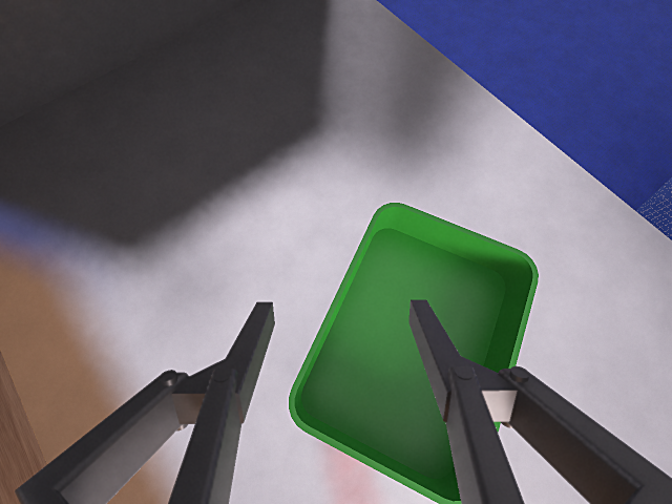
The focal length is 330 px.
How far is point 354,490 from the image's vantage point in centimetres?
35.2

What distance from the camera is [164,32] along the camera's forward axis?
0.568m

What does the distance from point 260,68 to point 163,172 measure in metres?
0.246

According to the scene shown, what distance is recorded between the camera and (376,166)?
492 millimetres

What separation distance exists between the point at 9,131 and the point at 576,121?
5.483ft

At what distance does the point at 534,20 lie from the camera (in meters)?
1.459

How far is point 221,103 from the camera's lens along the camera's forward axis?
21.09 inches

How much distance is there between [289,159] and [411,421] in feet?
1.286

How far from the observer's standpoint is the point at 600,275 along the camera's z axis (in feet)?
1.417

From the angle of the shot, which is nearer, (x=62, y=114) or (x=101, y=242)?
(x=101, y=242)

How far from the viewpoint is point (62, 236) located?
456 millimetres

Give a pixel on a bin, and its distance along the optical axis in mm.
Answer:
(379,354), 397 mm

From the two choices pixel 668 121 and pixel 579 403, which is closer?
pixel 579 403

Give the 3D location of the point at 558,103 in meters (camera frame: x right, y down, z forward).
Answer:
(0.887, -0.593, 1.298)

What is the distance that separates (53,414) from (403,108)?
2.064 feet

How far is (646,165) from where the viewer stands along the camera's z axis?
1197mm

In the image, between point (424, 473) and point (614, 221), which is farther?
point (614, 221)

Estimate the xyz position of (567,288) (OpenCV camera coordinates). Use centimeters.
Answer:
(30.4, 4.8, 42.6)
